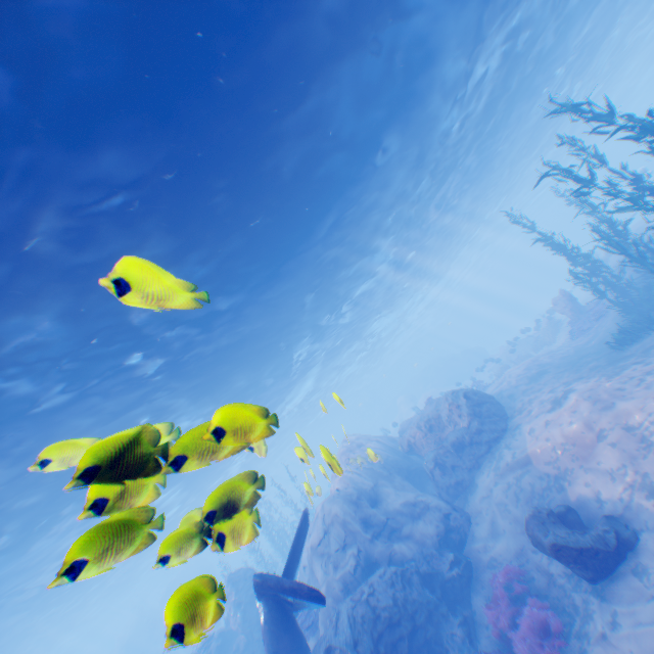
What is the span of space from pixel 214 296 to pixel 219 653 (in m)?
19.4

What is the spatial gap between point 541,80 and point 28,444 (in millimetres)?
32339

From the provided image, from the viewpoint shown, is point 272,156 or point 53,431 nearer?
point 272,156

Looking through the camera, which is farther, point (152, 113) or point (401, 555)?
point (401, 555)

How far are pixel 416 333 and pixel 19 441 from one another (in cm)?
6495

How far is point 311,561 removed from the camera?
14211 millimetres

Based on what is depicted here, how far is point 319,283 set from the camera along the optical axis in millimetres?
19156

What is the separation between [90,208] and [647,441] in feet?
48.5

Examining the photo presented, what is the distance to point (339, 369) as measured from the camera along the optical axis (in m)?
40.7

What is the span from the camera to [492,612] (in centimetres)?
934

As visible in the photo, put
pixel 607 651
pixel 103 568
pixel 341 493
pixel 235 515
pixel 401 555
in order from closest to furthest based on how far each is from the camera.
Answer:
pixel 103 568 < pixel 235 515 < pixel 607 651 < pixel 401 555 < pixel 341 493

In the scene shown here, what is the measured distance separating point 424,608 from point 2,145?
1561 centimetres

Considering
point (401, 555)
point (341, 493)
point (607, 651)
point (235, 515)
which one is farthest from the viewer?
point (341, 493)

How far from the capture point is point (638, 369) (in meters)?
10.6

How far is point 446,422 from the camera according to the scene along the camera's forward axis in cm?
1580

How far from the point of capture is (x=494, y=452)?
44.9ft

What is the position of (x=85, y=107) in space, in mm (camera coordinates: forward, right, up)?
(6344, -4688, 4252)

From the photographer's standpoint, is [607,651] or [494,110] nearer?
[607,651]

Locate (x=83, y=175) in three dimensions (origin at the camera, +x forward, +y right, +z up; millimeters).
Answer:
(7117, -5305, 3303)

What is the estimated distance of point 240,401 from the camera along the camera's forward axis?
24094mm

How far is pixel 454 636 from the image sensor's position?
974 centimetres

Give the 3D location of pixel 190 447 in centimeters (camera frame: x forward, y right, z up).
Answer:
(278, -116, -102)

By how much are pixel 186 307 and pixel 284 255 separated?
501 inches
